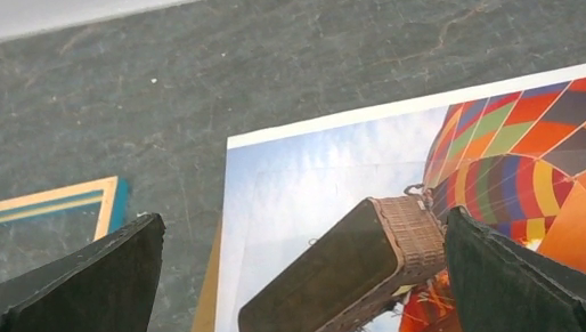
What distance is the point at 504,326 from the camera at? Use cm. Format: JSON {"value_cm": 10.2}
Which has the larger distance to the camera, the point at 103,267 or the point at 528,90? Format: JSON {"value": "point at 528,90"}
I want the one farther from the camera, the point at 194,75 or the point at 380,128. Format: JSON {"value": "point at 194,75"}
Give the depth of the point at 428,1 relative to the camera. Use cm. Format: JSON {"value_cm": 57.7}
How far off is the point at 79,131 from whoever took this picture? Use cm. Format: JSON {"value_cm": 63.3}
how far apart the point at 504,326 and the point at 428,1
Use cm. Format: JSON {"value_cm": 53.9}
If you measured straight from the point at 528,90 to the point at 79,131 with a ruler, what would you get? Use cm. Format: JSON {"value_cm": 52.6}
